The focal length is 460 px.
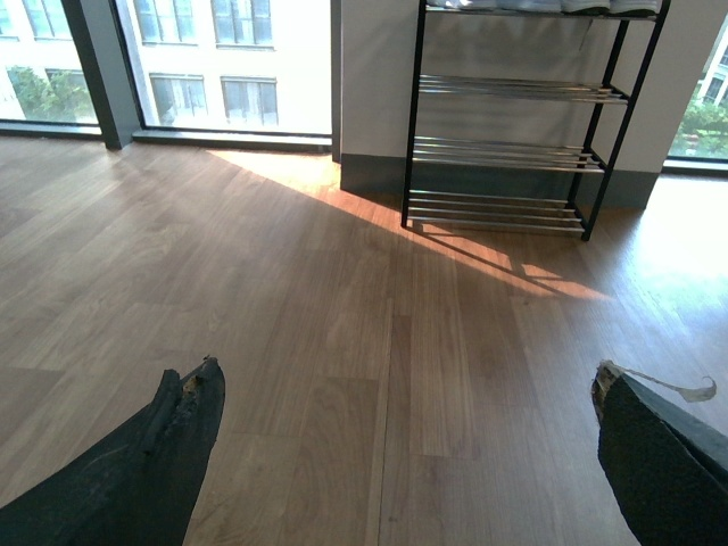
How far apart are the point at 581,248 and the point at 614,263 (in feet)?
0.288

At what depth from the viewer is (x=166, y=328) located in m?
0.874

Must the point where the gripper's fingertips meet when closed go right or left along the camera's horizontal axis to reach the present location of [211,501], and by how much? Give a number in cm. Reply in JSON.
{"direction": "left", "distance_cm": 21.2}

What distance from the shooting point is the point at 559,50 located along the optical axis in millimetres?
1124

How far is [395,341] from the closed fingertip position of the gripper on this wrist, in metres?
0.761

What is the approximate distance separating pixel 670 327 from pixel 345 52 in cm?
98.7

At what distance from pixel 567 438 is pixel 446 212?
0.730 metres

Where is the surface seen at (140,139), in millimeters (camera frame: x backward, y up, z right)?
(-1663, 517, -822)

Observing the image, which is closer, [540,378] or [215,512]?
[215,512]

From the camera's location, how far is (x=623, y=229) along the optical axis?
49.01 inches

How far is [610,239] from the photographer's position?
119.5 centimetres

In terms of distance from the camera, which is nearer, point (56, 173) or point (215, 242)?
point (215, 242)

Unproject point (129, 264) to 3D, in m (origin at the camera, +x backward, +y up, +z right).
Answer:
(-1.060, 0.035, -0.550)

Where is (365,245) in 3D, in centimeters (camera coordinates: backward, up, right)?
(-115.3, 8.7, 0.6)

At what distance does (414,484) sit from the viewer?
2.051 feet

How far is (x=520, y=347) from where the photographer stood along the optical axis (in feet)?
2.773

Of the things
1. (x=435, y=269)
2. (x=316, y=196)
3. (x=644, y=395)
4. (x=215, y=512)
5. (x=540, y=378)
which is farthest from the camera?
(x=316, y=196)

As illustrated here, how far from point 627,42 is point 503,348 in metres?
0.841

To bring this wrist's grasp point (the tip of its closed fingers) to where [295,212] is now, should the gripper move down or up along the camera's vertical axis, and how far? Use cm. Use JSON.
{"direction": "up", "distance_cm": 21.5}

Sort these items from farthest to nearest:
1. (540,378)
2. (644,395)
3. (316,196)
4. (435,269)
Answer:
1. (316,196)
2. (435,269)
3. (540,378)
4. (644,395)

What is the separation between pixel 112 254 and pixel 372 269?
0.635m

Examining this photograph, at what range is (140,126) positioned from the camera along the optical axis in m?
1.656

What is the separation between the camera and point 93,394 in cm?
74.0

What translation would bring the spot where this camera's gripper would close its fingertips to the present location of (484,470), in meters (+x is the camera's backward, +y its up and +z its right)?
(-0.540, -0.250, 0.163)

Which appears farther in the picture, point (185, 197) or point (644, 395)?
point (185, 197)

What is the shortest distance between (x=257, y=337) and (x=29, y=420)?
1.227 ft

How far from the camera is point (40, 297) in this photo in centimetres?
95.4
